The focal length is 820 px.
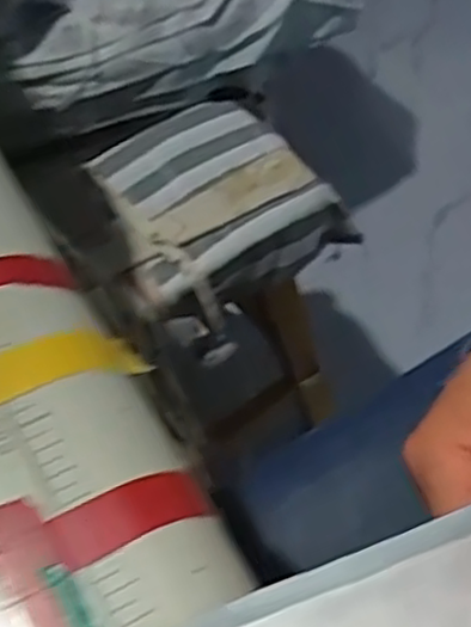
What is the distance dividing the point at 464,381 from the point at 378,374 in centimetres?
94.7

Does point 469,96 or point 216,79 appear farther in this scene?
point 469,96

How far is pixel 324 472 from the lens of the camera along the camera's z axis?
1.407 ft

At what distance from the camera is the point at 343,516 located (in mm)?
403

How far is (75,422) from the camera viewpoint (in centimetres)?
25.4

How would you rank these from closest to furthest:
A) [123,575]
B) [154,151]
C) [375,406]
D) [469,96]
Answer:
[123,575], [375,406], [154,151], [469,96]

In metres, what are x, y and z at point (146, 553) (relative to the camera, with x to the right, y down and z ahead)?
(-0.025, 0.068, 0.228)

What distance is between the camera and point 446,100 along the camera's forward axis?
143.0 centimetres

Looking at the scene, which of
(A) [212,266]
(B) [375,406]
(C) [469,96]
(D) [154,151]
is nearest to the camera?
(B) [375,406]

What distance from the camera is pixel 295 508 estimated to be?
0.416m

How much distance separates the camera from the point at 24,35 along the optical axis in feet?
2.765

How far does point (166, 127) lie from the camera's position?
79.0cm

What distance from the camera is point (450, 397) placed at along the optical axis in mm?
248

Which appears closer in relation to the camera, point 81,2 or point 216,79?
point 81,2

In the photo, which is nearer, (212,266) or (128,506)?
(128,506)

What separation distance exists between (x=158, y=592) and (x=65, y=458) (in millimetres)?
51

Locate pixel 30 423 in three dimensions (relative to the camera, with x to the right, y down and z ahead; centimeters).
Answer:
(-6.2, 3.4, 25.3)

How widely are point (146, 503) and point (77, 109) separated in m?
0.700

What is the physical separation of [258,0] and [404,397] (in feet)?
2.016

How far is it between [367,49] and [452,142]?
249mm

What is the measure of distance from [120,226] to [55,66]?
23.2cm

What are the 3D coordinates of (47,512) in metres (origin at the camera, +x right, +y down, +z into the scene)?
(-0.054, 0.058, 0.236)

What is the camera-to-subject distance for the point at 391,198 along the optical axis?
4.182 feet
